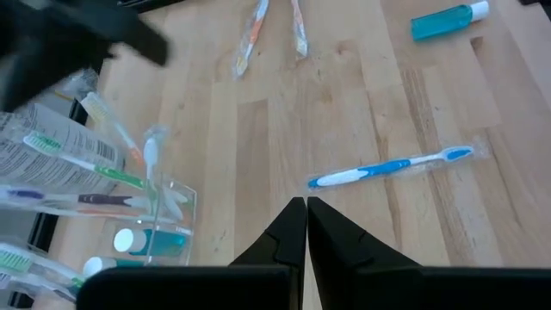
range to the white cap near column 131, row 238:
273 mm.
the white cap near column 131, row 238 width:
21 mm.
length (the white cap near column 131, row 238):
30 mm.
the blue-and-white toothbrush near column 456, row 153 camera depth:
304 mm.
